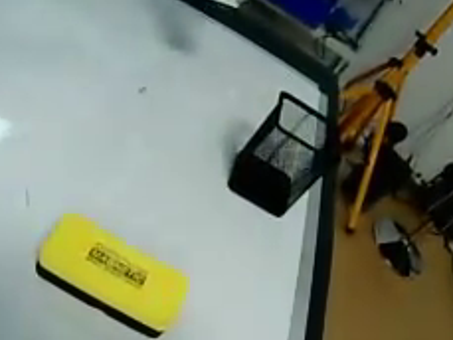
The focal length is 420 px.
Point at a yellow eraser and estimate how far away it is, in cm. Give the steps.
Location: (113, 277)
Edges: (48, 239), (179, 313)
Apparent size = √((179 − 48)² + (313 − 239)²) = 150 px
Actual size ≈ 11.1 cm
Distance from the camera = focal length × actual size ÷ apparent size = 420 × 11.1 ÷ 150 = 31.1 cm
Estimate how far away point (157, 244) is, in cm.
35.7
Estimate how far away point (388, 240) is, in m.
2.06
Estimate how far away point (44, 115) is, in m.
0.37
